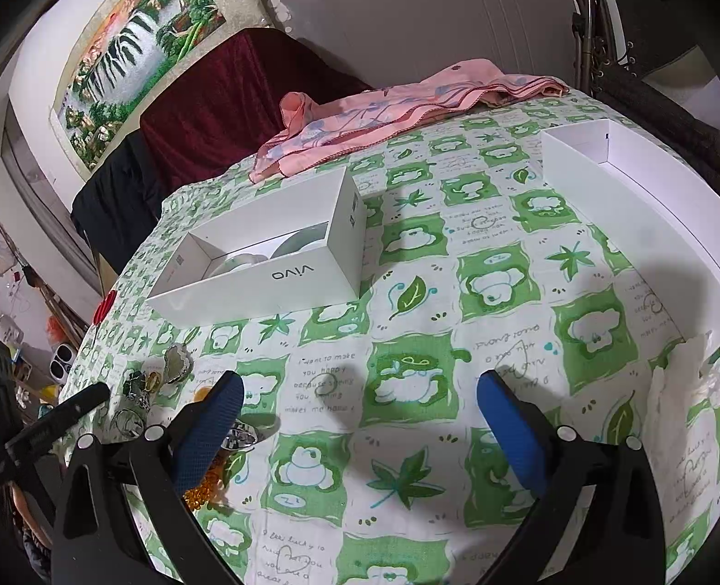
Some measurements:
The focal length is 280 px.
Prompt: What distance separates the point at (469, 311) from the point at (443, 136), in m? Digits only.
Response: 0.240

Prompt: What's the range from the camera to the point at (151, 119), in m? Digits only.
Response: 0.468

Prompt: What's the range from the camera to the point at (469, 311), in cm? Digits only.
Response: 13.3

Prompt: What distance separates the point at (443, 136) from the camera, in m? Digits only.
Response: 0.277

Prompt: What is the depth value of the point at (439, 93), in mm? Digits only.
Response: 361

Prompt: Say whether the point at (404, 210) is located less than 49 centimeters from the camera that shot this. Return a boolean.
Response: True

